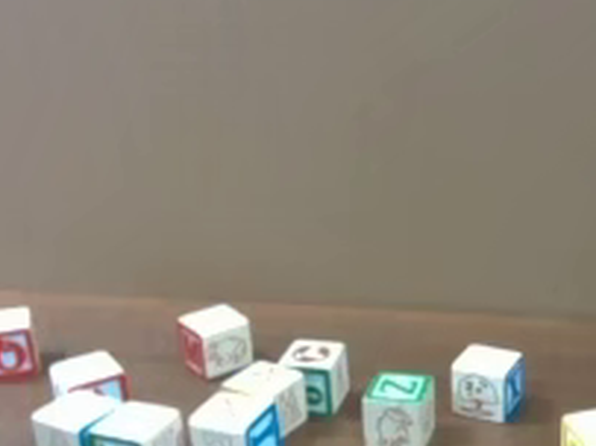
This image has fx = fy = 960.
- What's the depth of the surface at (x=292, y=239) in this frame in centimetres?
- 65.2cm
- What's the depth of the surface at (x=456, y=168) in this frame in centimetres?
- 60.4cm
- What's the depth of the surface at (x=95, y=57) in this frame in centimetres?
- 64.9cm
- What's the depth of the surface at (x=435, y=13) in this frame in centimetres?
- 57.7cm
